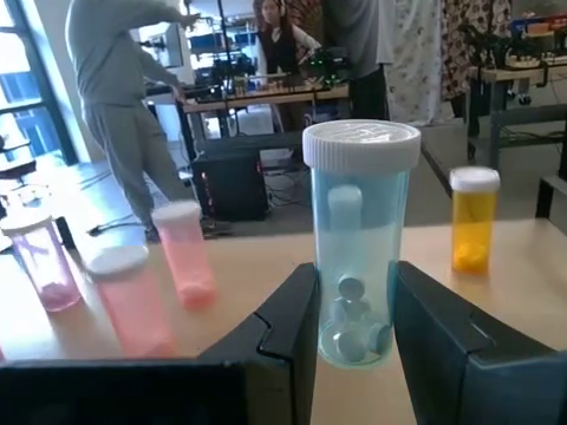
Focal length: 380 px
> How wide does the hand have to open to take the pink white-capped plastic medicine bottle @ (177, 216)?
To grasp the pink white-capped plastic medicine bottle @ (177, 216), the gripper must open about 0.022 m.
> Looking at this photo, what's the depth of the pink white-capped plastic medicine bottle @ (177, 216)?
Looking through the camera, the pink white-capped plastic medicine bottle @ (177, 216) is about 0.214 m away.
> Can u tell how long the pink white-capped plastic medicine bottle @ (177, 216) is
The longest visible dimension of the pink white-capped plastic medicine bottle @ (177, 216) is 0.066 m.
